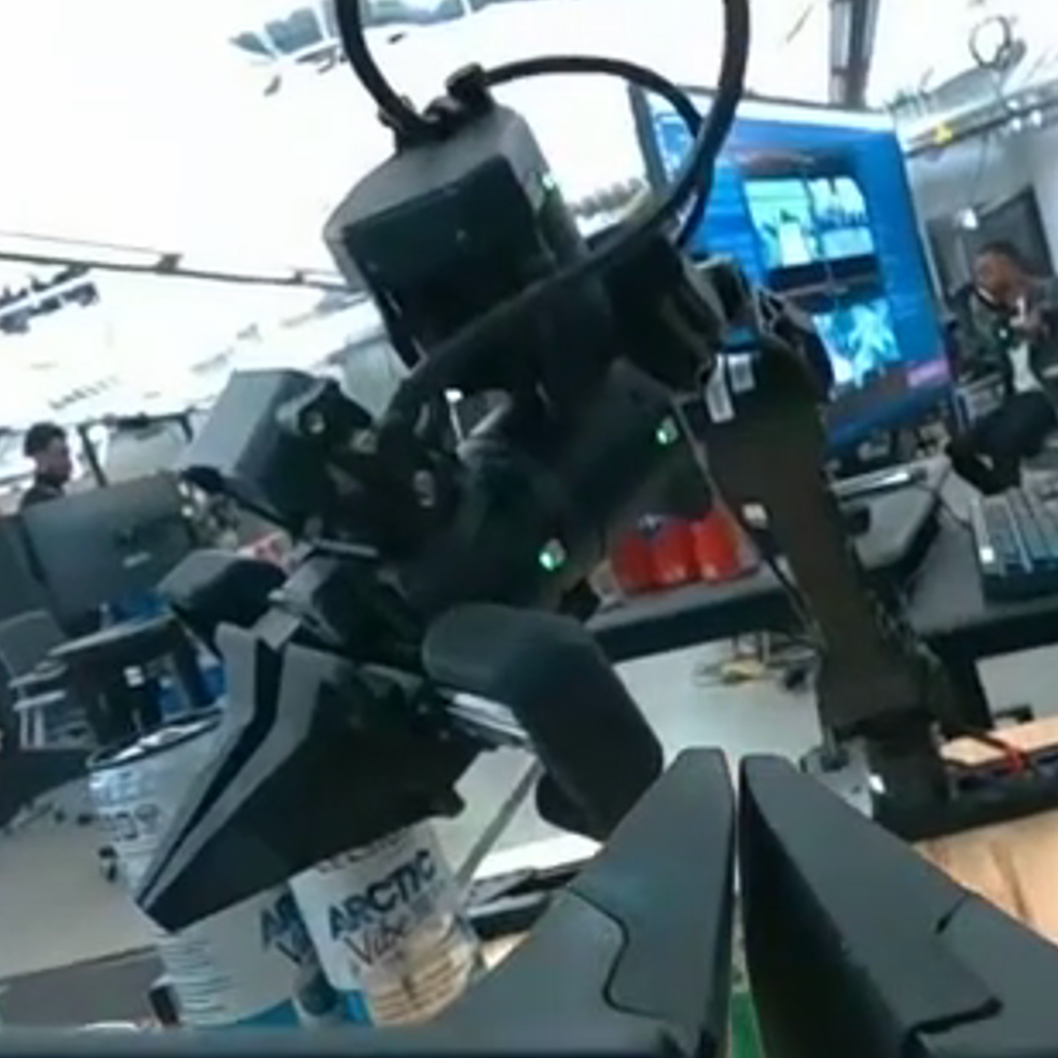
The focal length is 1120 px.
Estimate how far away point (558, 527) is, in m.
0.32
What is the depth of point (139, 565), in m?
4.18
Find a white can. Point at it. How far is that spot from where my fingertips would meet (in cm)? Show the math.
Where the fingertips would meet: at (734, 798), depth ≈ 11.0 cm
White can: at (383, 891), depth ≈ 39.5 cm
Forward = object depth − fingertip depth = 39.5 − 11.0 = 28.5 cm
Right of the fingertips ≈ -9.8 cm
Down from the fingertips ≈ 8.3 cm
Distance = √(forward² + right² + down²) = √(28.5² + (-9.8)² + 8.3²) = 31.3 cm
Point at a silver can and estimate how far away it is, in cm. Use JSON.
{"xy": [245, 973], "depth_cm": 40.6}
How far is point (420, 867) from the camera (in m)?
0.41
